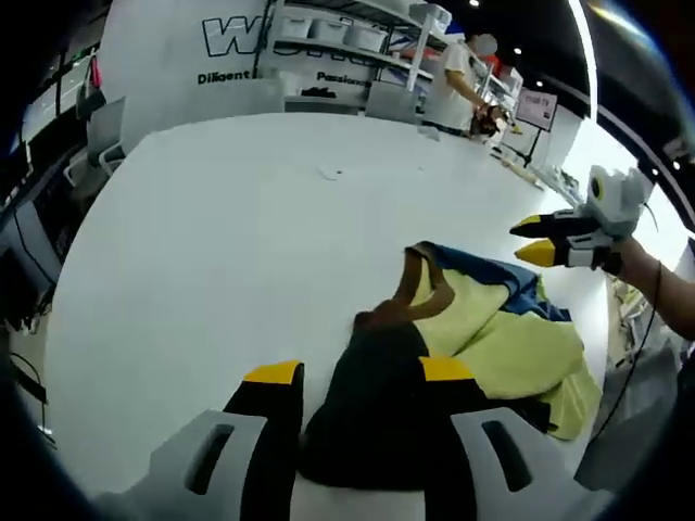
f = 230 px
[request] Relative to the camera, is the person @ 451,83 farther off than the white table @ 217,217?
[reply] yes
[request] Depth to the brown collar @ 417,284, please.
[reply] about 0.220 meters
[request] What's the distance from my viewpoint to the point at 394,90?
[reply] about 1.762 meters
[request] Does the point at 370,307 lie beyond 0.1 meters of the camera?
[reply] yes
